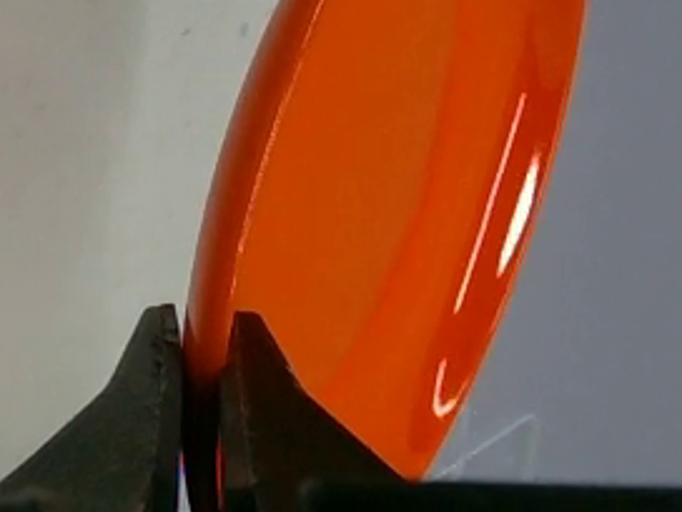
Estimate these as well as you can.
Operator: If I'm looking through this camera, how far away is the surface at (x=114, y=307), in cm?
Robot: 39.9 cm
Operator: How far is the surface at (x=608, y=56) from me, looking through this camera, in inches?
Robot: 22.9 in
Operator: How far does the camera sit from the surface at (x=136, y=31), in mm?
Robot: 376 mm
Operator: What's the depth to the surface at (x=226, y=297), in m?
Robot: 0.122 m
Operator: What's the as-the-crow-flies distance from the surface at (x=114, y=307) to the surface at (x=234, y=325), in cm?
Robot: 27.9 cm
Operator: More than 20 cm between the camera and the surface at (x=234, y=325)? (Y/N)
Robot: N
